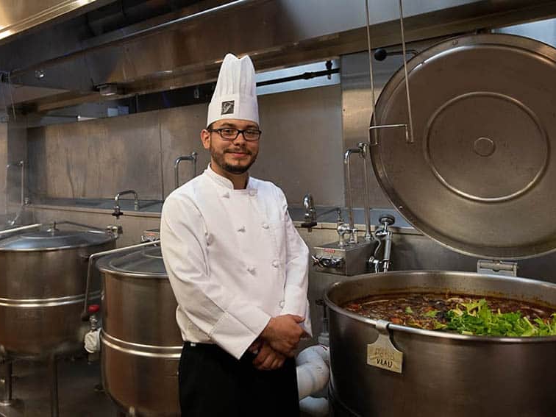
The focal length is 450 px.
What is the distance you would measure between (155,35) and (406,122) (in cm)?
193

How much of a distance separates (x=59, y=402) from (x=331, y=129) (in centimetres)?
269

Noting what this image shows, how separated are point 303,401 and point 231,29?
2.11m

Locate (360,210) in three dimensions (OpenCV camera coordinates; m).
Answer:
(0.50, 0.01, 2.74)

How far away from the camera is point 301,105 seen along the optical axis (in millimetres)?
3182

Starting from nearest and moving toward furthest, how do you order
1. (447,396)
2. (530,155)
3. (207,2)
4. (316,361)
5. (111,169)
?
(447,396) → (530,155) → (316,361) → (207,2) → (111,169)

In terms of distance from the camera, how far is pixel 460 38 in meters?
1.76

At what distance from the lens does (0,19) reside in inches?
89.7

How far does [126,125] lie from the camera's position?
14.6ft

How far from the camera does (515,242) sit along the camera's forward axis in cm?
177

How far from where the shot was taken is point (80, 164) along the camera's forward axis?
5.03m

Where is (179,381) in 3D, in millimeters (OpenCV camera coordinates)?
(-365, 642, 1681)

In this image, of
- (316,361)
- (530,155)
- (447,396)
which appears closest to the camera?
(447,396)

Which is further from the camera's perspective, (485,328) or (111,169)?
(111,169)

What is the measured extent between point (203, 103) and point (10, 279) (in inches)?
77.3

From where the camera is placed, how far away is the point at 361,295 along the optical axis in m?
1.81

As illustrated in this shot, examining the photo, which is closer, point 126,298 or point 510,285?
point 510,285

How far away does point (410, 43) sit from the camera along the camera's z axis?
2.49m

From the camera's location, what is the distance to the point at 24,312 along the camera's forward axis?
9.08 ft

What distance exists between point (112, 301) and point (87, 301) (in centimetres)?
50

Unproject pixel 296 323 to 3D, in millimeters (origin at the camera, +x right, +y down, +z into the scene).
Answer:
(65, 396, 1557)

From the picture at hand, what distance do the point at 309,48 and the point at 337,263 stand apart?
140cm
